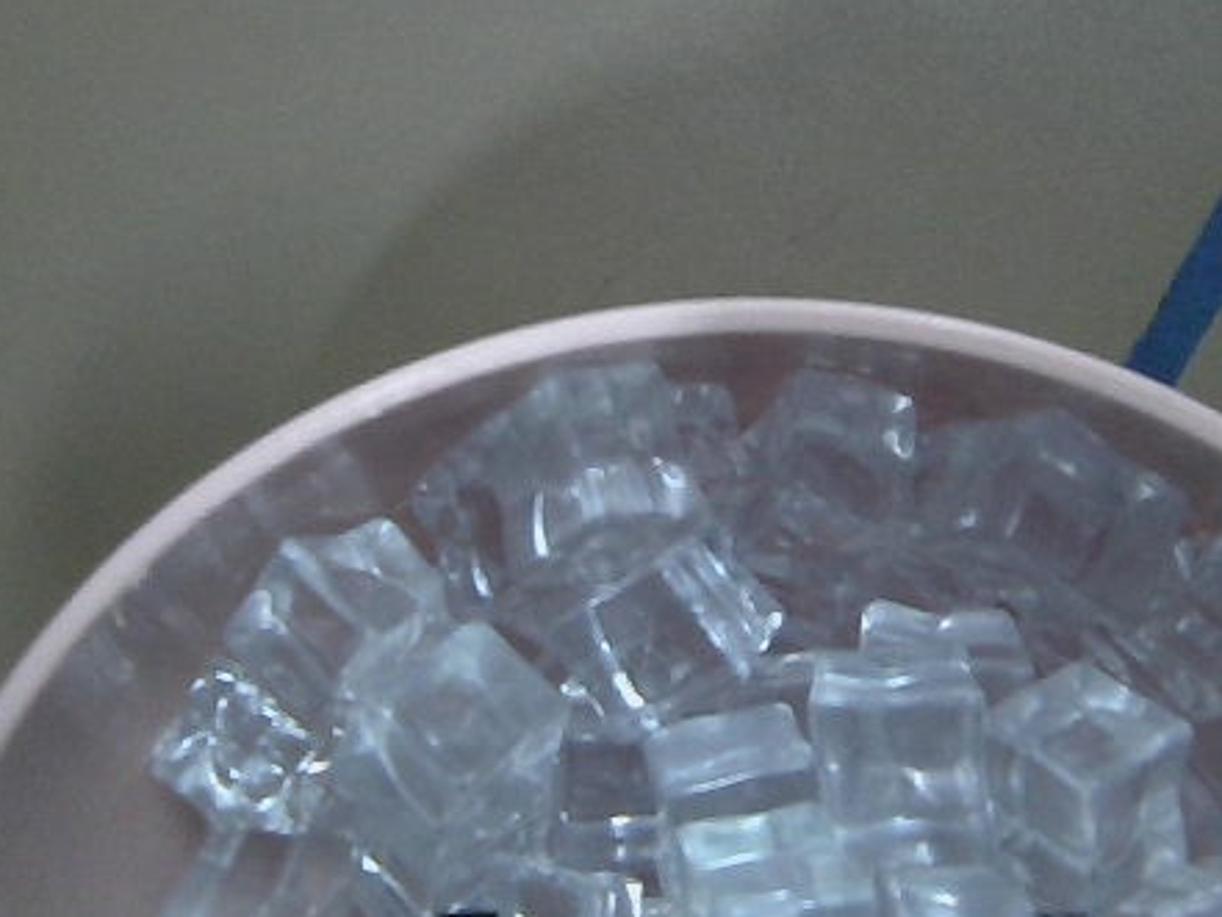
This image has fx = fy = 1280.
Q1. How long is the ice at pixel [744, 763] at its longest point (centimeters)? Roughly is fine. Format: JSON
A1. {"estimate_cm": 2}

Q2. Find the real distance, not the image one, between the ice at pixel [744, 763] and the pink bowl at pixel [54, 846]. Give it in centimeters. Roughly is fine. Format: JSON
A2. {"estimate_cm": 9}

